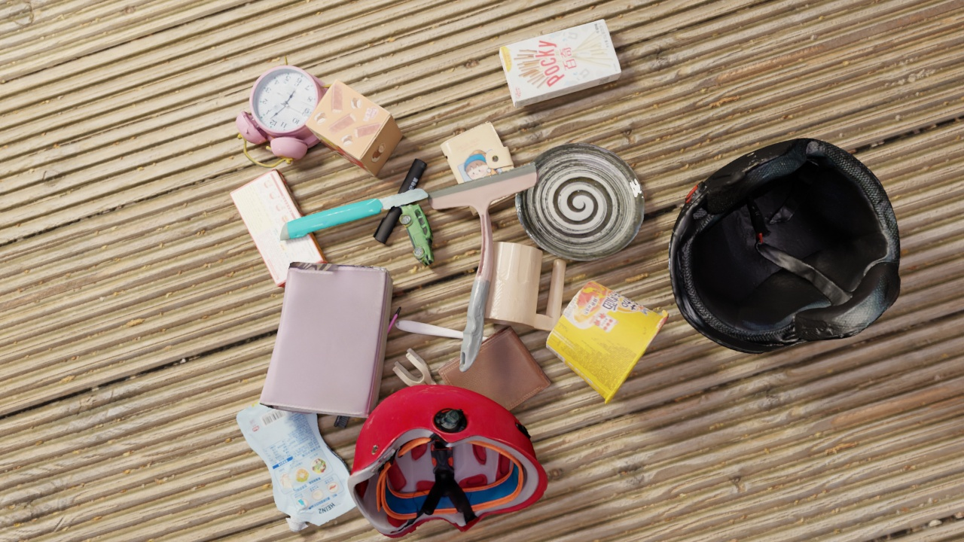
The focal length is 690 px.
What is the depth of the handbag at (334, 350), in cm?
92.3
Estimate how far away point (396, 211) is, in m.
0.981
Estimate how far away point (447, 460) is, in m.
0.796
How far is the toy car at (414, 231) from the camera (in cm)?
97.0
